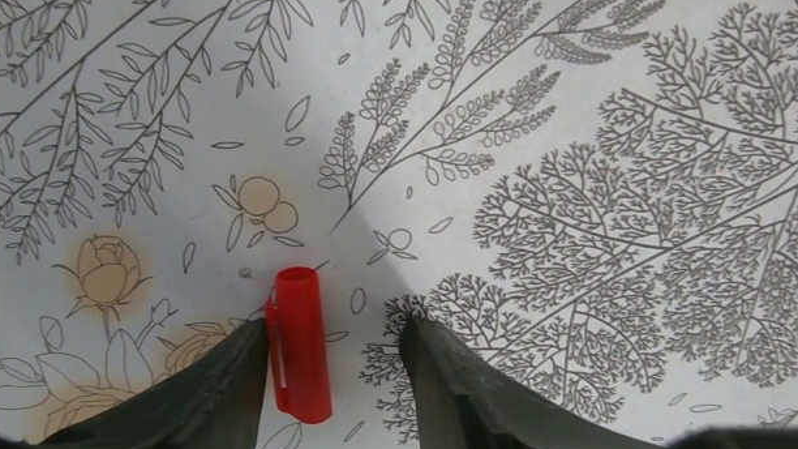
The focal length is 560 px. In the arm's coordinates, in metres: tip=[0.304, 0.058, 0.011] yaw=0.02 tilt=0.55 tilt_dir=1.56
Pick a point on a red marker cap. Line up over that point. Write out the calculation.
Red marker cap: at (300, 359)
Spot straight below the gripper: (345, 330)
Error right in the picture ≈ -0.011 m
Error up in the picture ≈ -0.006 m
Picture right, in the arm's axes = (cos(yaw), sin(yaw)) = (cos(0.02), sin(0.02)) = (1.000, 0.020)
Picture up, in the arm's axes = (-sin(yaw), cos(yaw)) = (-0.020, 1.000)
Move = error right × picture right + error up × picture up = -0.011 × (1.000, 0.020) + (-0.006) × (-0.020, 1.000) = (-0.011, -0.006) m
Target = tip + move = (0.304, 0.058) + (-0.011, -0.006) = (0.293, 0.052) m
Length of the move = √((-0.011)² + (-0.006)²) = 0.013 m
Lined up already (within 0.02 m)? 0.013 < 0.02, so yes
